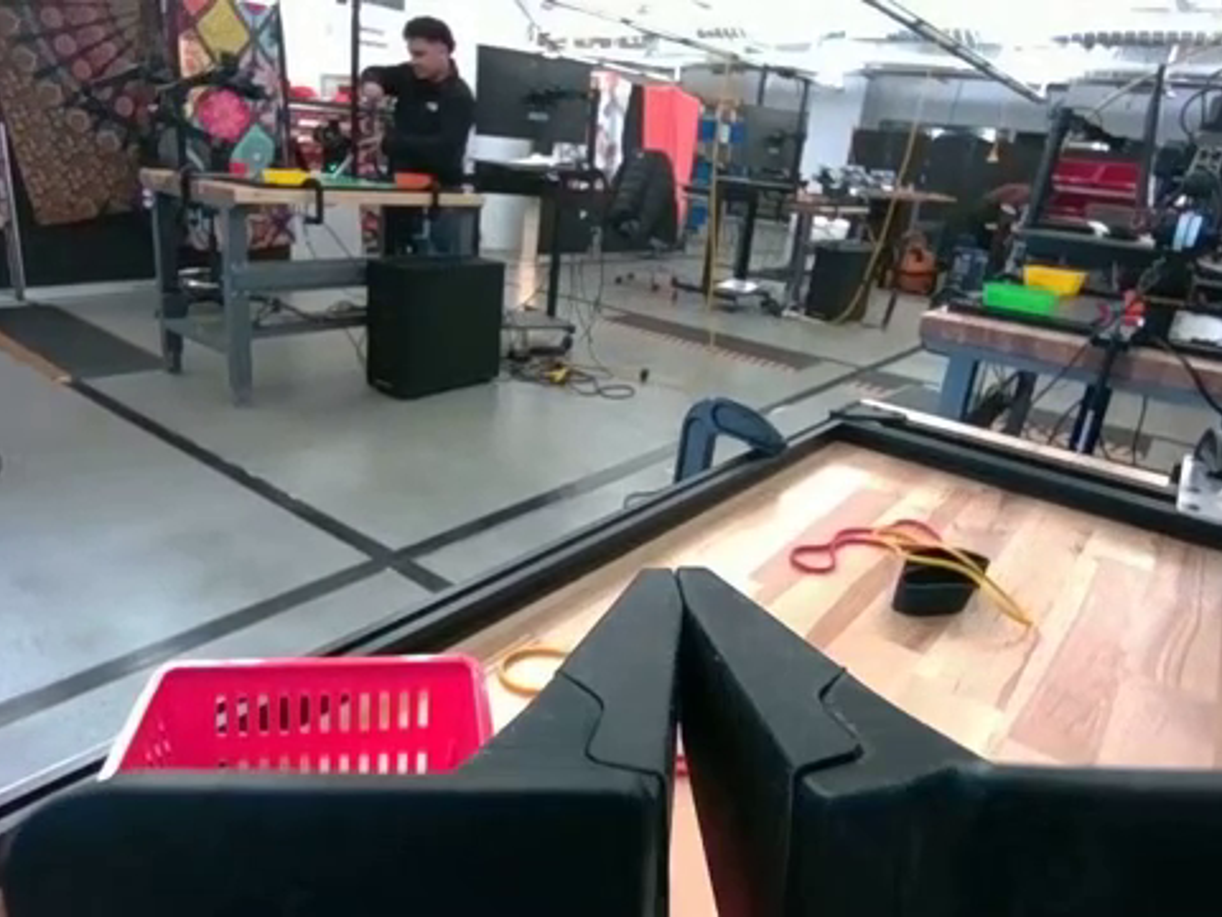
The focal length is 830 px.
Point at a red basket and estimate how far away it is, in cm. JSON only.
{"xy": [383, 714], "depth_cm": 29.5}
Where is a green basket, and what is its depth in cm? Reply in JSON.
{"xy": [1011, 296], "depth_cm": 179.7}
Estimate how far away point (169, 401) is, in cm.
331.7
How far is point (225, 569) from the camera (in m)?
2.173
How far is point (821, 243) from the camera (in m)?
5.242
